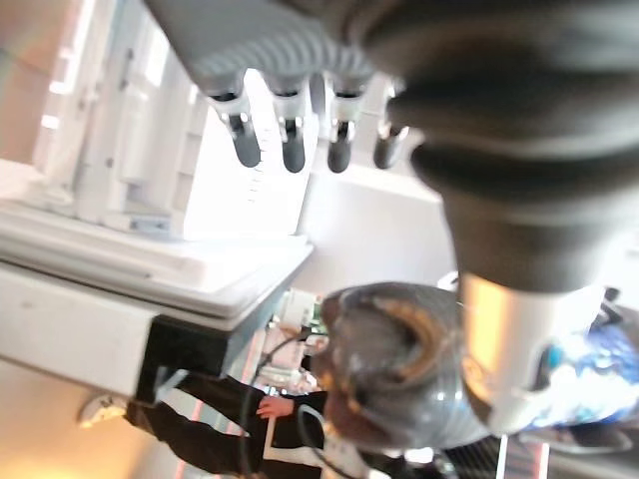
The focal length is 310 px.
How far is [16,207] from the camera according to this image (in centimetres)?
24.4

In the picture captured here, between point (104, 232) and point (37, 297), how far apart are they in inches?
3.07

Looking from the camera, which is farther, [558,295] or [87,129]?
[87,129]

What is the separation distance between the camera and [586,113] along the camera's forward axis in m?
0.046

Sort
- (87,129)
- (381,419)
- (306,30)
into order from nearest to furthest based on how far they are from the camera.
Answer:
1. (306,30)
2. (381,419)
3. (87,129)

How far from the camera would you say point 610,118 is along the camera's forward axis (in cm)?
4.7

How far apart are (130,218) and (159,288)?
3.93 inches

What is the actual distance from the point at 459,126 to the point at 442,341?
0.401 feet

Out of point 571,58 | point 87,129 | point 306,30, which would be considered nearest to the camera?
point 571,58

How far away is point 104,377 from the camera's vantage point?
165 mm

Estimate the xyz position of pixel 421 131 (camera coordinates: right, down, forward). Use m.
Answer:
(0.020, -0.026, 0.065)

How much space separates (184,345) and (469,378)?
0.434 feet

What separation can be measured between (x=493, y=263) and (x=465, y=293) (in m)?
0.018

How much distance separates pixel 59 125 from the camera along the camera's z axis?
0.246 m

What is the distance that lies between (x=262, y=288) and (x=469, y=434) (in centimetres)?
16.0

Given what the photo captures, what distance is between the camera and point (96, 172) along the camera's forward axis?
9.81 inches

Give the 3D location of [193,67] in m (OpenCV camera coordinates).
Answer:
(-0.035, -0.051, 0.083)

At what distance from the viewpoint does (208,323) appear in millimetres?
168

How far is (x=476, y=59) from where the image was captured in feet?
0.160

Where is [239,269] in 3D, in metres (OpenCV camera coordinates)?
(-0.070, 0.008, 0.249)

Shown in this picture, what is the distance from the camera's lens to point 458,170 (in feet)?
0.212

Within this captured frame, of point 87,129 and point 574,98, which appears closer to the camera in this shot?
point 574,98
